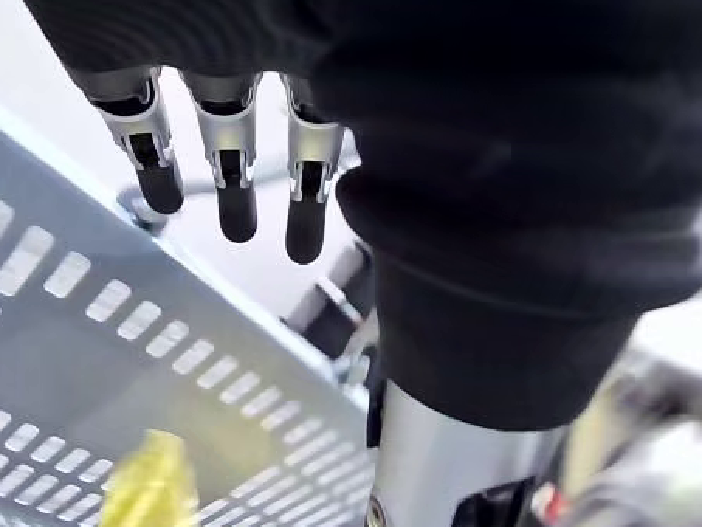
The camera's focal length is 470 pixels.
Query: Let me know the depth of point (233, 399). Measure in cm.
Result: 22.0 centimetres
Query: 4 centimetres — is point (512, 346) closer than that to the camera?
Result: no
Query: does the camera sit more than 30 centimetres from point (182, 366)
Result: no
Query: From the camera, how far is point (484, 216)? Measure in cm.
Result: 6.6 centimetres
Query: Find the depth of point (79, 326). Measure in cm.
Result: 18.1 centimetres
Query: If you measured straight from point (182, 366) to point (484, 216) with a ruler, what would you get? Measure in cm.
Result: 17.4 centimetres
Query: Give me the depth of point (516, 251). Measure in cm.
Result: 6.5 centimetres
